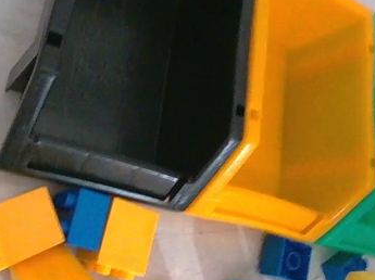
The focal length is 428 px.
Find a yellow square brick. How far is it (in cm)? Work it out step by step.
Position in the image: (14, 226)
Edges: (1, 200), (25, 260)
Size in the image = sqrt((25 - 1)^2 + (260 - 200)^2) = 65 px
Actual size ≈ 3.3 cm
Distance from the camera = focal length * actual size / size in the image = 428 * 3.3 / 65 = 21.7 cm
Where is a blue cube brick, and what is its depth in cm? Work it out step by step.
Position in the image: (82, 219)
Edges: (73, 246), (85, 189)
Size in the image = sqrt((85 - 73)^2 + (246 - 189)^2) = 58 px
Actual size ≈ 3.2 cm
Distance from the camera = focal length * actual size / size in the image = 428 * 3.2 / 58 = 23.6 cm
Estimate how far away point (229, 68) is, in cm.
25.1
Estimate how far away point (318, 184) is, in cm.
32.0
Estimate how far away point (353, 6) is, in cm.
31.8
